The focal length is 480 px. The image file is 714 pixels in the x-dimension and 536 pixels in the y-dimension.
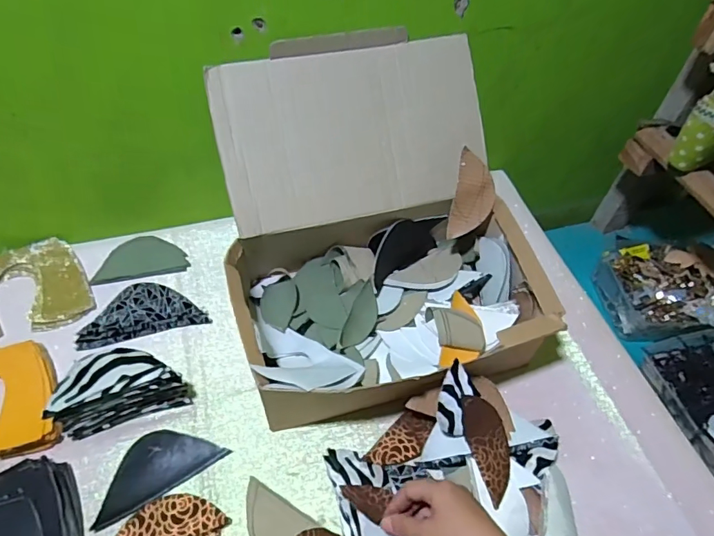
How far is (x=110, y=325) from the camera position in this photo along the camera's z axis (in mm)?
571

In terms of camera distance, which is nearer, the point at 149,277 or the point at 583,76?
the point at 149,277

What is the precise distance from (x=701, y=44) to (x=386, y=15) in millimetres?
391

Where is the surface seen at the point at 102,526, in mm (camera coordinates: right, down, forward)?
(-242, 245, 453)

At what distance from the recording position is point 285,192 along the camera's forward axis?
55.1 centimetres

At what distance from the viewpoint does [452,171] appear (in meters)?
0.581

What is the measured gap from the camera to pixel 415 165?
57.6 cm

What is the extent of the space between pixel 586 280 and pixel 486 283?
30.7cm

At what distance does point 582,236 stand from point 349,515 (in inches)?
25.74

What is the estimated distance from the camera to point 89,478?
0.478 m

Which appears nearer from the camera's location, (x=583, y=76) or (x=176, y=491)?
(x=176, y=491)

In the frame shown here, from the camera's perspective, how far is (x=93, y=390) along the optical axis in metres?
0.463

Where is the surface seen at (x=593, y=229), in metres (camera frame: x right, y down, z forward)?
(0.445, -0.073, 0.898)

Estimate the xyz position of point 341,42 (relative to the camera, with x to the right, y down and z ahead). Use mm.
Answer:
(-17, -257, 542)

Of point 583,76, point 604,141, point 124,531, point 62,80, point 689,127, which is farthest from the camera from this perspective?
point 604,141

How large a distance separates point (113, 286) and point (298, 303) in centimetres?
24.4

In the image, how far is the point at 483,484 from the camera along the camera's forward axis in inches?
18.46

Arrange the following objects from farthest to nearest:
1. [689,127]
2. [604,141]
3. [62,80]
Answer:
[604,141] → [689,127] → [62,80]

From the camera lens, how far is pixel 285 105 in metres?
0.546

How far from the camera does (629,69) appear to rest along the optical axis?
70.7 cm

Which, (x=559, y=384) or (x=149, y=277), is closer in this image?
(x=559, y=384)

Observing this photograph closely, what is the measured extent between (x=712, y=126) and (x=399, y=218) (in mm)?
379

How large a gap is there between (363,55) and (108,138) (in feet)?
1.059
